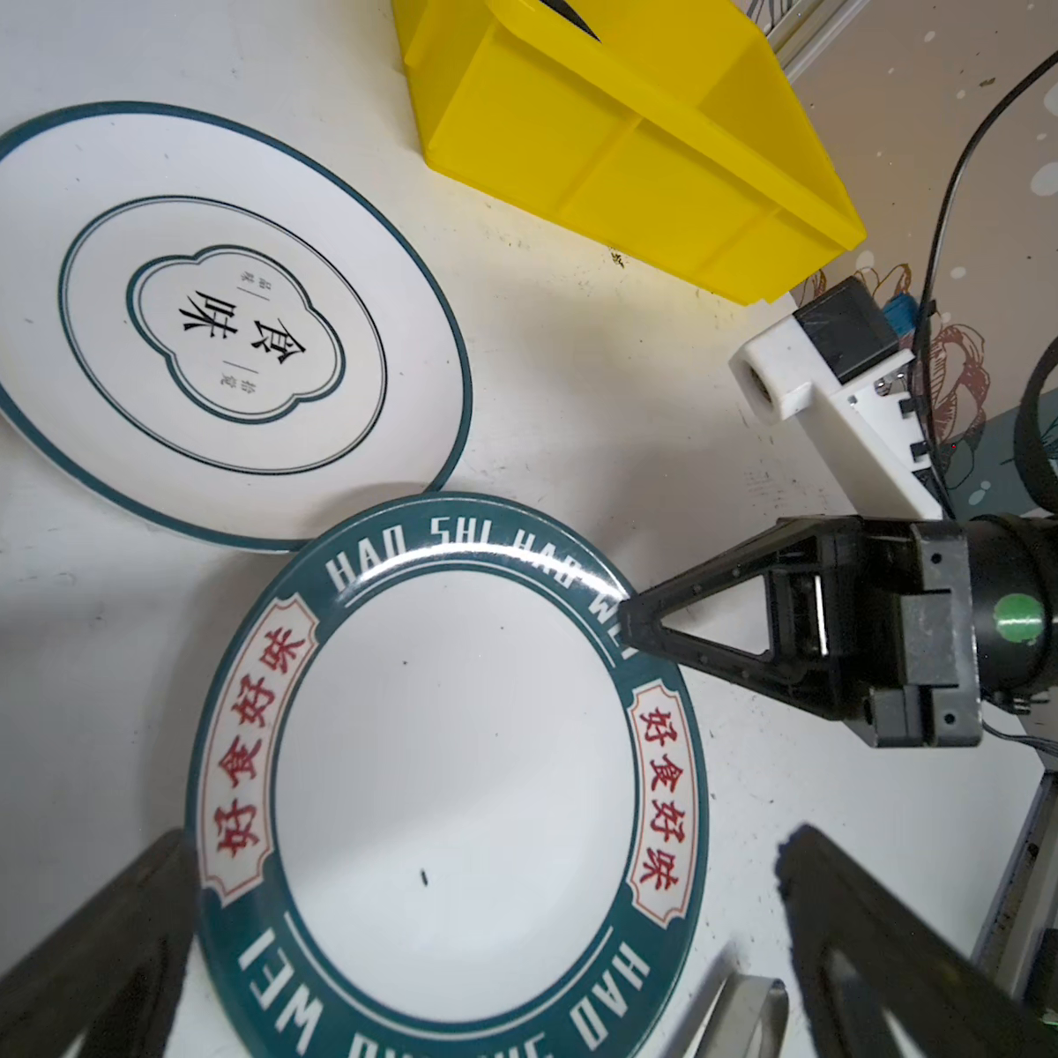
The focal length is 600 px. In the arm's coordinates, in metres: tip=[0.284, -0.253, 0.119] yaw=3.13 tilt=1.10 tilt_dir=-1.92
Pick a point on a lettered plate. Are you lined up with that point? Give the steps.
Lettered plate: pixel (451, 787)
Spot straight below the gripper: (282, 877)
Offset right in the image ≈ 0.054 m
Offset up in the image ≈ 0.025 m
Image right, in the arm's axes = (cos(yaw), sin(yaw)) = (cos(3.13), sin(3.13)) = (-1.000, 0.012)
Image up, in the arm's axes = (-sin(yaw), cos(yaw)) = (-0.012, -1.000)
Move = offset right × image right + offset up × image up = 0.054 × (-1.000, 0.012) + 0.025 × (-0.012, -1.000) = (-0.054, -0.024) m
New position = tip + move = (0.284, -0.253) + (-0.054, -0.024) = (0.230, -0.277) m
Distance to move = √((-0.054)² + (-0.024)²) = 0.059 m
Lined up (within 0.02 m)? 0.059 ≥ 0.02, so no
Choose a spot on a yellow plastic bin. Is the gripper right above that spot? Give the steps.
Yellow plastic bin: pixel (640, 130)
Spot straight below the gripper: (282, 877)
Offset right in the image ≈ 0.122 m
Offset up in the image ≈ 0.347 m
Image right, in the arm's axes = (cos(yaw), sin(yaw)) = (cos(3.13), sin(3.13)) = (-1.000, 0.012)
Image up, in the arm's axes = (-sin(yaw), cos(yaw)) = (-0.012, -1.000)
Move = offset right × image right + offset up × image up = 0.122 × (-1.000, 0.012) + 0.347 × (-0.012, -1.000) = (-0.126, -0.346) m
New position = tip + move = (0.284, -0.253) + (-0.126, -0.346) = (0.158, -0.599) m
Distance to move = √((-0.126)² + (-0.346)²) = 0.368 m
Lined up (within 0.02 m)? 0.368 ≥ 0.02, so no
